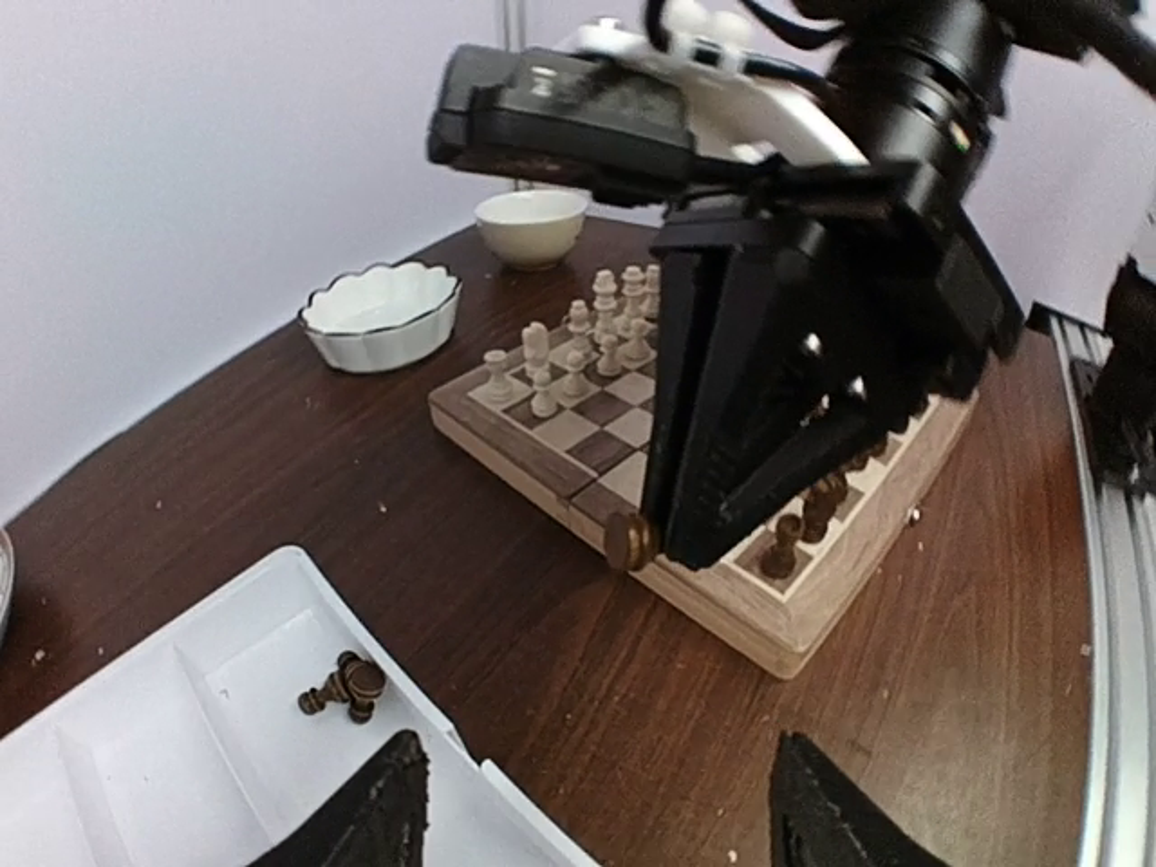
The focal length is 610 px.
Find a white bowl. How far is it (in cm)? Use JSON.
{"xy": [528, 226], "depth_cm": 55.0}
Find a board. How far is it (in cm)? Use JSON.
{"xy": [575, 461], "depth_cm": 34.2}
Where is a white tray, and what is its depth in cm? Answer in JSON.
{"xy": [183, 757], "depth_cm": 21.6}
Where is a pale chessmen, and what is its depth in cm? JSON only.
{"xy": [544, 405], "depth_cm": 37.3}
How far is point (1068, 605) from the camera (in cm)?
27.2
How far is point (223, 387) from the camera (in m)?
0.466
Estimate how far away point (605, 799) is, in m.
0.219
